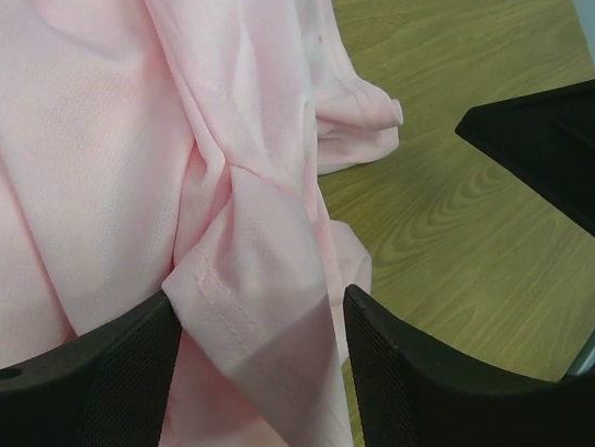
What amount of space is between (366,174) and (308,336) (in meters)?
0.165

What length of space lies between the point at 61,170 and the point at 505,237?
0.330 meters

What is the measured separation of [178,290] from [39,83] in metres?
0.081

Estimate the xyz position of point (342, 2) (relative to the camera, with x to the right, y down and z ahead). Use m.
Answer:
(0.029, -0.145, 0.288)

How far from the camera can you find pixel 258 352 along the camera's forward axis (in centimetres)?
12.8

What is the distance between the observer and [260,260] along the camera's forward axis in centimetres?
13.2

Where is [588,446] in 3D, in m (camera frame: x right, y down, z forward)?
(0.024, 0.018, 0.035)

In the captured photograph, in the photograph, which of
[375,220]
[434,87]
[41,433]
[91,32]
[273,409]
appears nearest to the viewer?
[41,433]

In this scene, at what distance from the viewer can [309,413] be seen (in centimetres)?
13.0

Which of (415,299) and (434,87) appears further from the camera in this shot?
(434,87)

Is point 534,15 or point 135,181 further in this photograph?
point 534,15

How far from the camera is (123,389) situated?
0.087 meters

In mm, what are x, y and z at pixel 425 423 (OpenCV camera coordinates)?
(19, 30, 63)

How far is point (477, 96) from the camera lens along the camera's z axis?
14.18 inches

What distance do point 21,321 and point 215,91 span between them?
0.340 ft

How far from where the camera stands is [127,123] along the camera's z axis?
0.147 metres

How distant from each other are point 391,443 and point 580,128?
0.459ft

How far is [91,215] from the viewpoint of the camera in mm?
134

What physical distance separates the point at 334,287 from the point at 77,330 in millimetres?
109

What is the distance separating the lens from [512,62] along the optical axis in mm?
400

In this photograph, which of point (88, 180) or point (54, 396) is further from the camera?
point (88, 180)

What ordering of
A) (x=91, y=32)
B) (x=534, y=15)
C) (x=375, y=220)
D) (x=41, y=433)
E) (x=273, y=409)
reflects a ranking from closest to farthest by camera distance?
(x=41, y=433), (x=273, y=409), (x=91, y=32), (x=375, y=220), (x=534, y=15)

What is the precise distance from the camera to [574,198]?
0.166m
